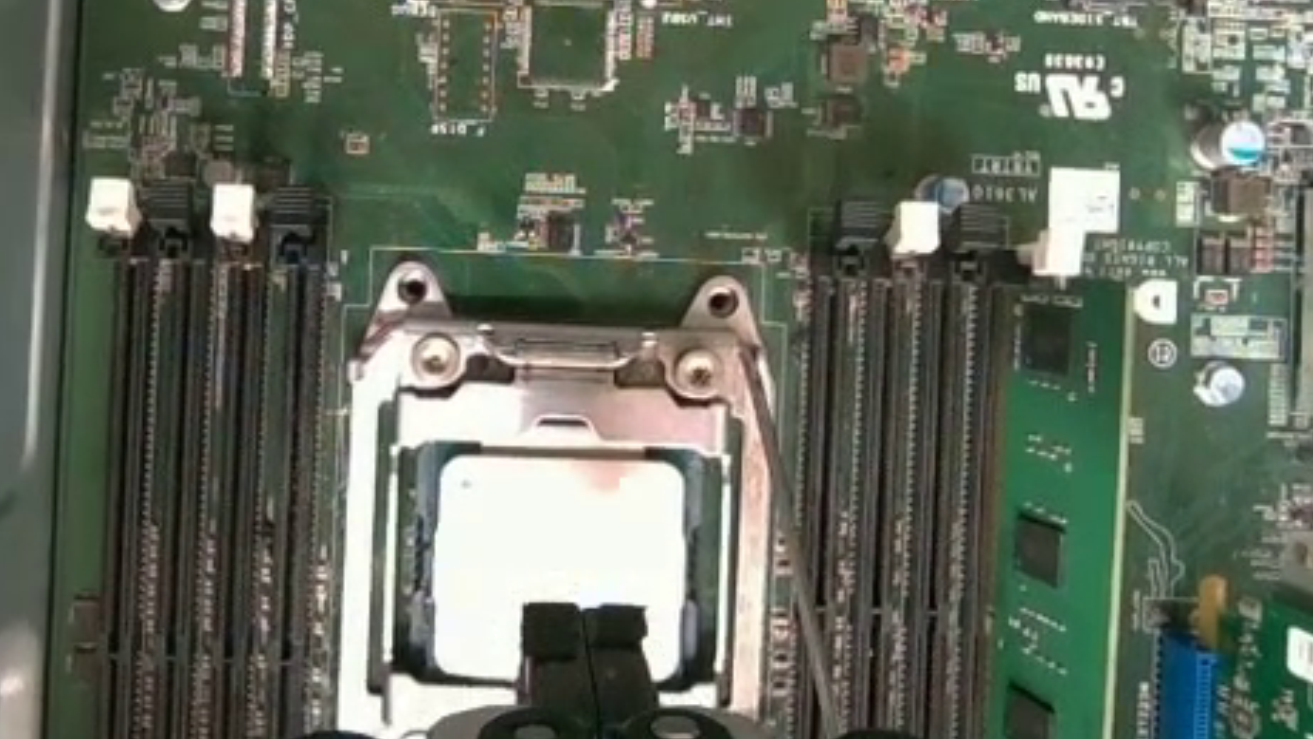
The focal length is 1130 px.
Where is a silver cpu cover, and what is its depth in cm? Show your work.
Location: (532, 461)
Edge pixels: (348, 501), (768, 518)
Apparent size = √((768 − 348)² + (518 − 501)²) = 420 px
Real size ≈ 7.5 cm
Depth = focal length × real size ÷ apparent size = 1130 × 7.5 ÷ 420 = 20.2 cm
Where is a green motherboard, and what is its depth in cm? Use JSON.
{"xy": [601, 46], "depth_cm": 20.5}
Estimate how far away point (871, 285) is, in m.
0.20
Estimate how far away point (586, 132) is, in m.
0.20
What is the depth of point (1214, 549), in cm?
20.5
